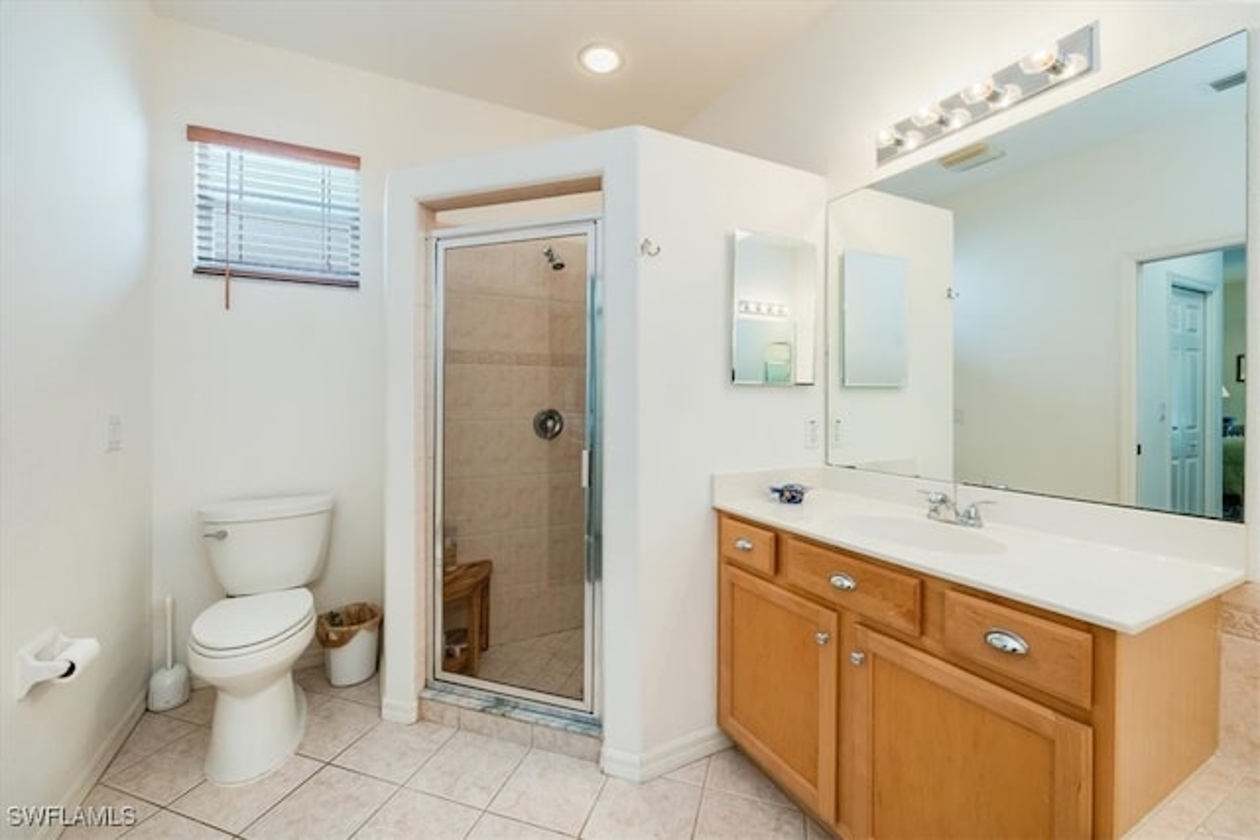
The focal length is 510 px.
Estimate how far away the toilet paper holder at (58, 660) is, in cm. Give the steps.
Edges: (16, 674), (100, 642)
Physical size ≈ 23.2 cm
Apparent size = √((100 - 16)² + (674 - 642)²) = 90 px
Distance = focal length × physical size / apparent size = 510 × 23.2 / 90 = 131.5 cm
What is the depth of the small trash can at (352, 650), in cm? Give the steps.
Edges: (350, 603), (349, 686)
Physical size ≈ 35.2 cm
Apparent size = √((350 - 349)² + (686 - 603)²) = 83 px
Distance = focal length × physical size / apparent size = 510 × 35.2 / 83 = 216.3 cm
